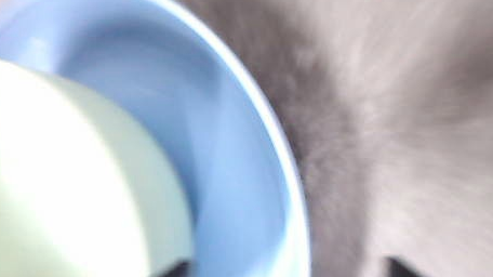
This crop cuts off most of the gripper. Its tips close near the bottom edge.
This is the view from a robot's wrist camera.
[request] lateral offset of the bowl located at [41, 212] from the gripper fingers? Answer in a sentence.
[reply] For the fingers to line up with the bowl located at [41, 212], the hand should shift 9.7 cm left.
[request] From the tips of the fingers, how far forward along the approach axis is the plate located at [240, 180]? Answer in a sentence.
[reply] In the gripper's forward direction, the gap from the tips to the plate located at [240, 180] measures 6.3 cm.
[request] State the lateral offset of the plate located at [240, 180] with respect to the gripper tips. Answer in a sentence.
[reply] Compared with the fingertips, the plate located at [240, 180] sits off to the side by 1.8 cm left.
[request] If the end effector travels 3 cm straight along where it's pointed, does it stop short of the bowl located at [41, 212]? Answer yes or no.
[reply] yes
